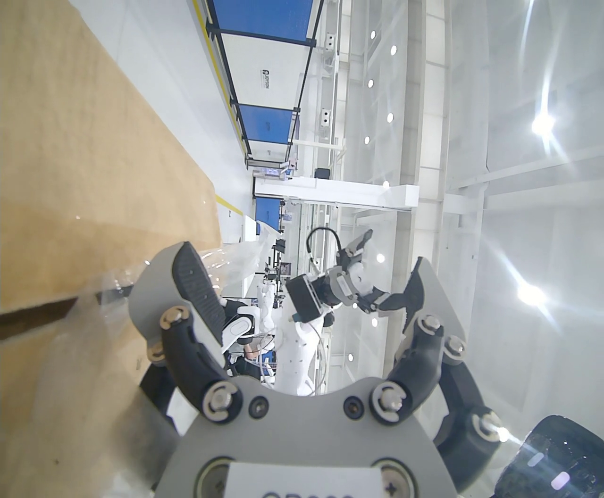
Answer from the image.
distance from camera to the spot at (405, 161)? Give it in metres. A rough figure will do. It's roughly 5.59 metres from the lens.
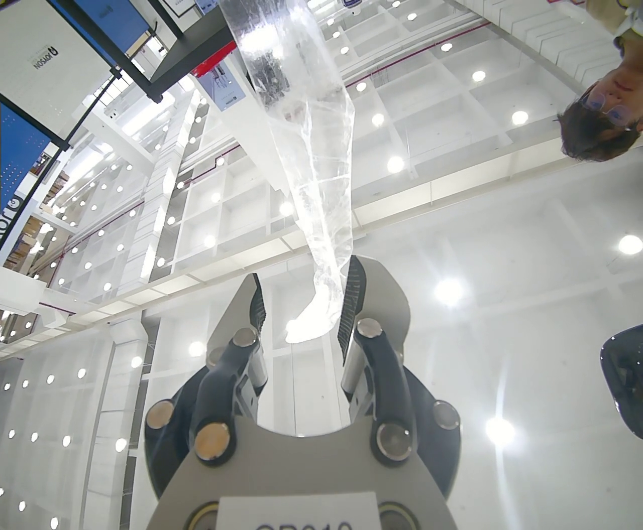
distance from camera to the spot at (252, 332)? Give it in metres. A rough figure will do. It's roughly 0.09 metres from the lens.
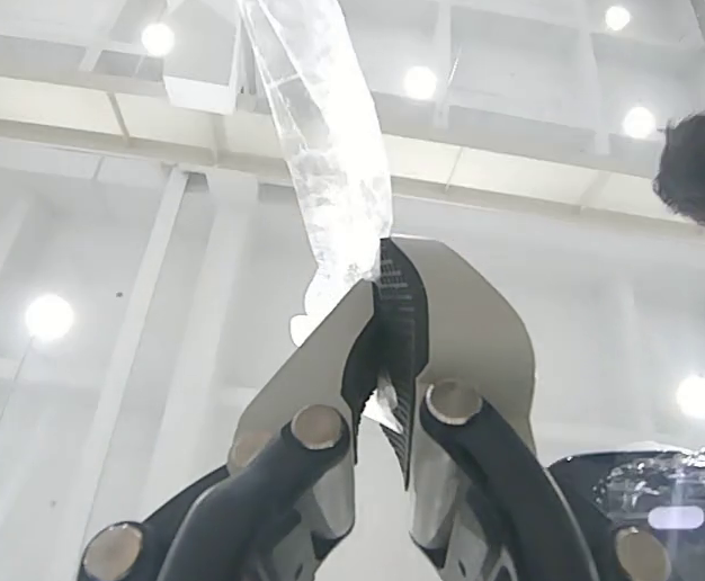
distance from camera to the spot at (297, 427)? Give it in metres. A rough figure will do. It's roughly 0.08 metres from the lens.
